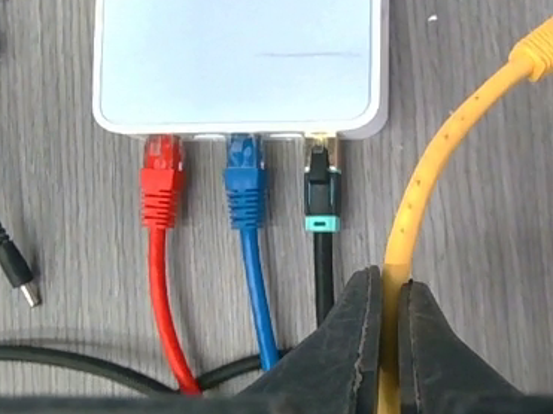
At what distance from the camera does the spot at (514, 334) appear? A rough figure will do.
About 22 centimeters.
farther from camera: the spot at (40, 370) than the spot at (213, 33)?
Yep.
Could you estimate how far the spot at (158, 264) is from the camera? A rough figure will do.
About 25 centimeters.
